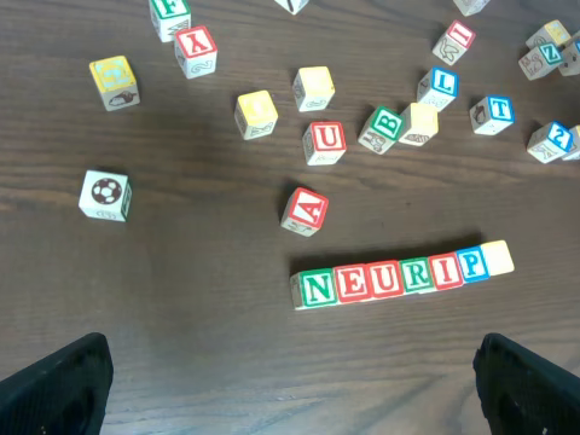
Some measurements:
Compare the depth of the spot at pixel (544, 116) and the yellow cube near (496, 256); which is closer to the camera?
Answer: In the comparison between the spot at pixel (544, 116) and the yellow cube near (496, 256), the closer to the camera is the yellow cube near (496, 256).
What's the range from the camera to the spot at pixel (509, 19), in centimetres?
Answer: In this image, the depth of the spot at pixel (509, 19) is roughly 51.6 centimetres.
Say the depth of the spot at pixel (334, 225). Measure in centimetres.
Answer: The camera is separated from the spot at pixel (334, 225) by 37.0 centimetres.
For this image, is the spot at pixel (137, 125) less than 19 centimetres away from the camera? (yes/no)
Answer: no
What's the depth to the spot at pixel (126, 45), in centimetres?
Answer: The camera's distance to the spot at pixel (126, 45) comes out to 37.2 centimetres.
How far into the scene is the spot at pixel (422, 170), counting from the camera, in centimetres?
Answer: The spot at pixel (422, 170) has a depth from the camera of 41.2 centimetres.
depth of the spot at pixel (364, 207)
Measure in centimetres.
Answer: The range from the camera to the spot at pixel (364, 207) is 38.4 centimetres.
